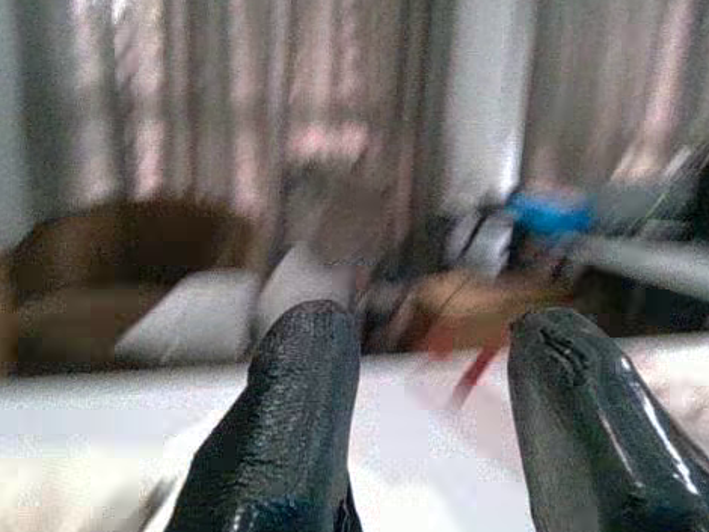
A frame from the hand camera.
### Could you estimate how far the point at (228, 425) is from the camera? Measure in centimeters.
approx. 6.8 centimeters

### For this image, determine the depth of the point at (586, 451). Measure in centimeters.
approx. 6.7 centimeters

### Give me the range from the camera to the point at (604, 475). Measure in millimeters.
approx. 63 millimeters

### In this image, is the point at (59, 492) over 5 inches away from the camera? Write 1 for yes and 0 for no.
1

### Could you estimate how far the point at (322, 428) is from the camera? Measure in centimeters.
approx. 6.8 centimeters

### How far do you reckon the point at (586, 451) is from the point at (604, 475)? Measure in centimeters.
approx. 0.4 centimeters

